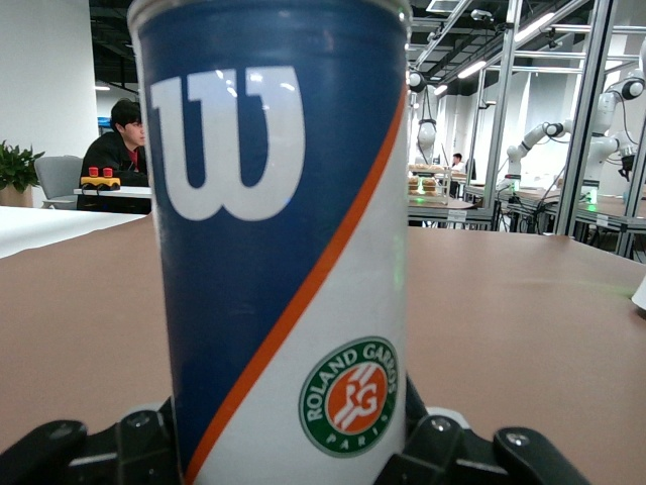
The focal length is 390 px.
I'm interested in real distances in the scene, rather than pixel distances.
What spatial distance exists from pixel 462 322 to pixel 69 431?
0.426 metres

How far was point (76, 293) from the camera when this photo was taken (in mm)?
494

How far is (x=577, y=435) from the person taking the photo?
270mm

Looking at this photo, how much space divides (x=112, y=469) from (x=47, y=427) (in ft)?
0.067

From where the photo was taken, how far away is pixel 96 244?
0.757 metres

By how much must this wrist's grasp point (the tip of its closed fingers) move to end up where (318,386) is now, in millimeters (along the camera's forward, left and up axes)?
(-75, -9, 30)

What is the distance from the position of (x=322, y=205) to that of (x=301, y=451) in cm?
5.7

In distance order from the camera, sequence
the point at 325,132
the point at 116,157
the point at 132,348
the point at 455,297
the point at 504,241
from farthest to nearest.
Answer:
the point at 116,157, the point at 504,241, the point at 455,297, the point at 132,348, the point at 325,132

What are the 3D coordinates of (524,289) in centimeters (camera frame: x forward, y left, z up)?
(59.6, -30.4, -6.5)

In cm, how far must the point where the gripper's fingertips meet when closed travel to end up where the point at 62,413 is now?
20.7

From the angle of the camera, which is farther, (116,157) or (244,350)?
(116,157)

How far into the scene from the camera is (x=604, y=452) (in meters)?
0.255

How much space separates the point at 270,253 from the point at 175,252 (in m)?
0.025

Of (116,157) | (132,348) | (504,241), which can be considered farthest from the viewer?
(116,157)

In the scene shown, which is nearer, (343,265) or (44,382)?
(343,265)

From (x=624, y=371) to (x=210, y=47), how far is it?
44.4 centimetres

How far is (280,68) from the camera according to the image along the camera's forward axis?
77 mm

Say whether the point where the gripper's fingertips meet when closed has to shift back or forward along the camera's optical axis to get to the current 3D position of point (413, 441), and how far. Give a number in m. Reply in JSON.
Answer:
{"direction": "back", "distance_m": 0.061}

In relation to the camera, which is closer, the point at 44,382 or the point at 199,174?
the point at 199,174

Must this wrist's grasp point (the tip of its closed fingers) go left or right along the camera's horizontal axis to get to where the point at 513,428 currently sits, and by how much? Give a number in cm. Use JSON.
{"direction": "right", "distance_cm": 6.2}

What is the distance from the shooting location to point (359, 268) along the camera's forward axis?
8.8cm

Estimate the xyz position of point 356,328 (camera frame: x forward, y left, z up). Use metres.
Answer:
(0.090, -0.007, -0.019)

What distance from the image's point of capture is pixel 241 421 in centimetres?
9.0

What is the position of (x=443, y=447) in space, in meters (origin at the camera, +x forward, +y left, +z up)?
(0.101, -0.030, -0.052)

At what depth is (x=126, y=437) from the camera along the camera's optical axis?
0.104 meters

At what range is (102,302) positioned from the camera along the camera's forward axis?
18.40 inches

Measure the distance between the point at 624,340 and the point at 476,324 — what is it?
0.520 feet
